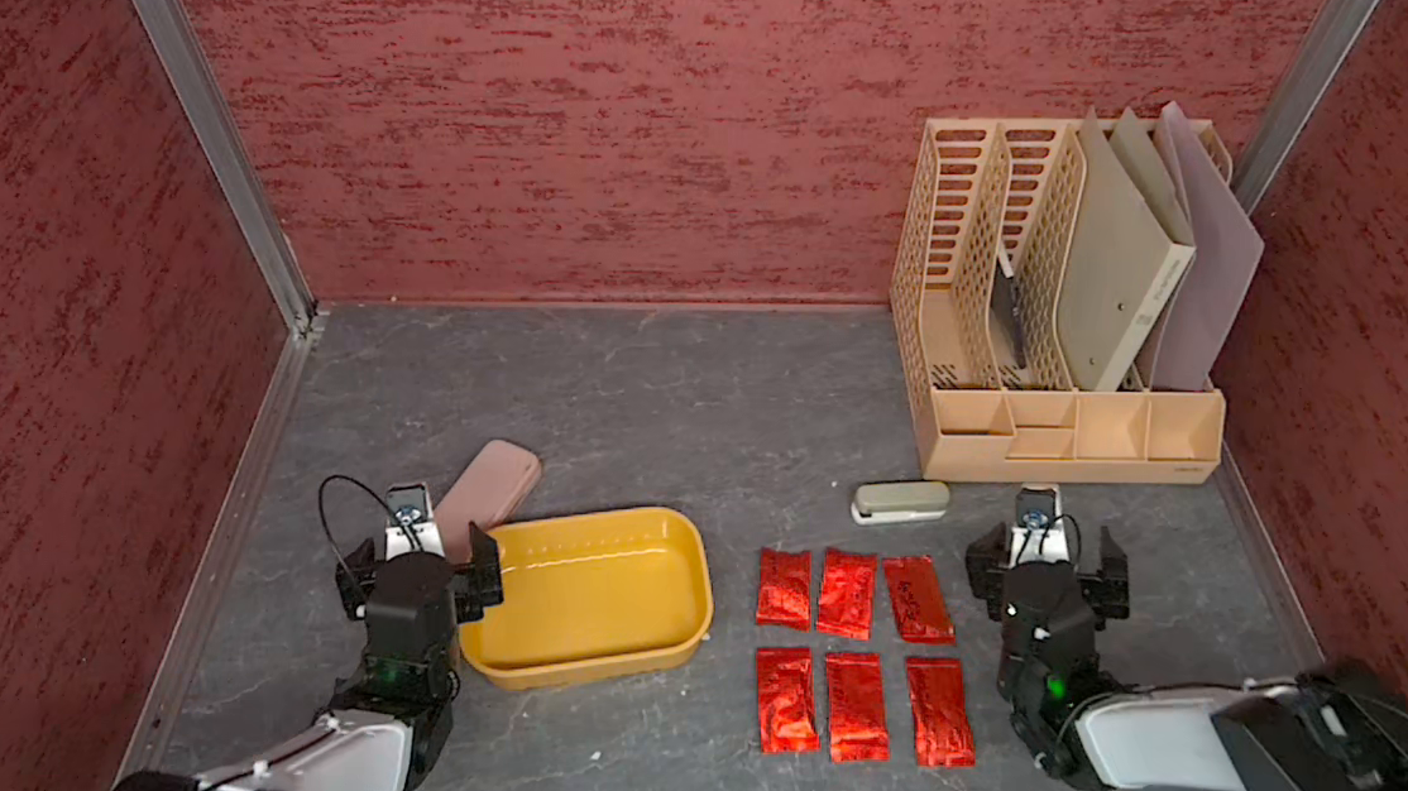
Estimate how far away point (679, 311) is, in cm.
124.5
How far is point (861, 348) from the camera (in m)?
1.200
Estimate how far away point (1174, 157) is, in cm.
96.9
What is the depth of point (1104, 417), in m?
1.030
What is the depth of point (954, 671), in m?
0.917
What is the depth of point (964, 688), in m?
0.902
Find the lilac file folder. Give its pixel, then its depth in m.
(1196, 339), 1.028 m
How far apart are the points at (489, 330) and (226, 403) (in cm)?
32.6
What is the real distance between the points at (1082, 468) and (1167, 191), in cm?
31.3
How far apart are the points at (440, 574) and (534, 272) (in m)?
0.607
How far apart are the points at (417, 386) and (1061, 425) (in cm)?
78.7
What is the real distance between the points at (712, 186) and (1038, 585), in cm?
62.7
